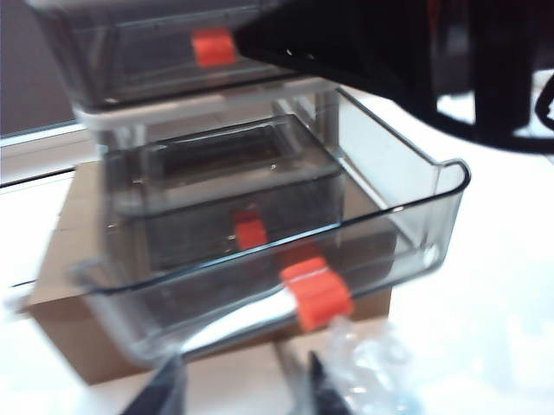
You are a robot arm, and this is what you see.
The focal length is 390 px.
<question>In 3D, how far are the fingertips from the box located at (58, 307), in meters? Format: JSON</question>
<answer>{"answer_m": 0.20}</answer>
